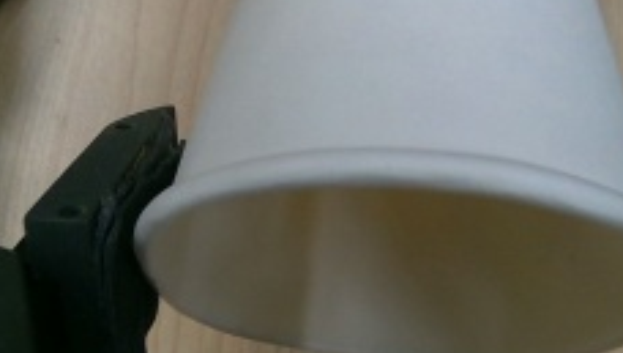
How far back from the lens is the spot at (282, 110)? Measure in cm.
6.0 centimetres
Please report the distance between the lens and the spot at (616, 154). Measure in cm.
6.2 centimetres
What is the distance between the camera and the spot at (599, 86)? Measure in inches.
2.6 inches
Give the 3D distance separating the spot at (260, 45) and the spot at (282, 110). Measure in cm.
1.3 centimetres
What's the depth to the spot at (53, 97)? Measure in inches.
7.0 inches
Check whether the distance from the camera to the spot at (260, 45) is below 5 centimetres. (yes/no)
no
